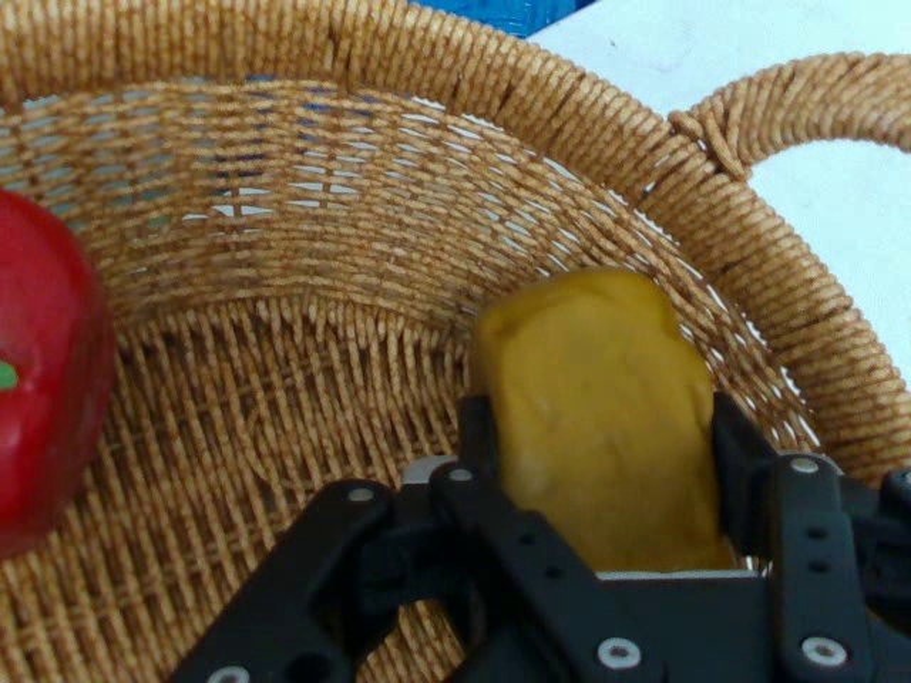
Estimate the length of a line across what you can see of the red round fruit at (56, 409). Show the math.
Real size ≈ 6.3 cm
Endpoints: (56, 219), (56, 522)
Size in pixels = 522 - 219 = 303 px
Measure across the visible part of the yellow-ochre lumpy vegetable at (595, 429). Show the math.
Real size ≈ 5.3 cm
Endpoints: (460, 451), (712, 411)
Size in pixels = √((712 - 460)² + (451 - 411)²) = 255 px
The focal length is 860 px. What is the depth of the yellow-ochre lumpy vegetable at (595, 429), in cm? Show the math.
Distance = focal length · real size / size in pixels = 860 · 5.3 / 255 = 17.9 cm
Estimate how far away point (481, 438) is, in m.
0.169
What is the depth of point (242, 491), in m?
0.213
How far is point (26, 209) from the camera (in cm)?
16.6
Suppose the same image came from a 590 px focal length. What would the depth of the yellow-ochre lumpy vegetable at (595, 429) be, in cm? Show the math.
Distance = focal length · real size / size in pixels = 590 · 5.3 / 255 = 12.3 cm
